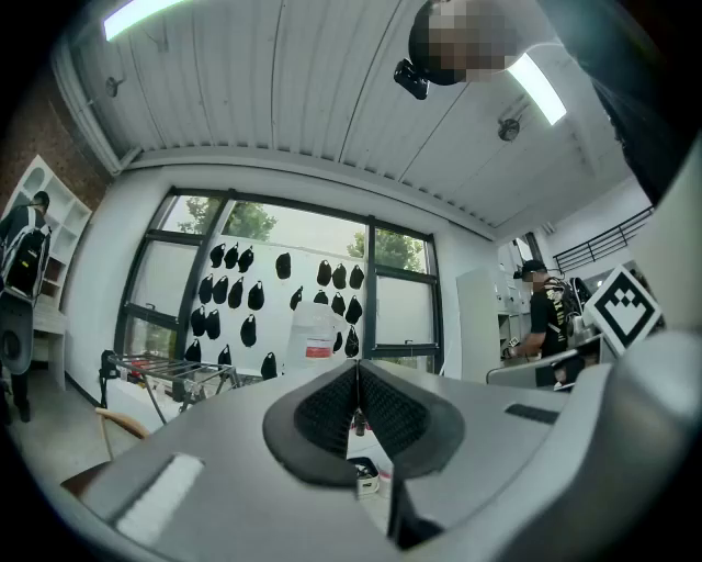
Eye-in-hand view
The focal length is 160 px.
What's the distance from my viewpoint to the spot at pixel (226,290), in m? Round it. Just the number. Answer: 1.30
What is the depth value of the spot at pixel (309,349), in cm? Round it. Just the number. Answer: 82
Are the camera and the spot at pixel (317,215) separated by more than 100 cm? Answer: Yep.
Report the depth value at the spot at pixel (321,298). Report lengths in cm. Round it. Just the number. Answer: 154
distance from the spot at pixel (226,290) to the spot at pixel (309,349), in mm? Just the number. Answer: 1078
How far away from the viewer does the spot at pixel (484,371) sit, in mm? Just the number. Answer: 1131
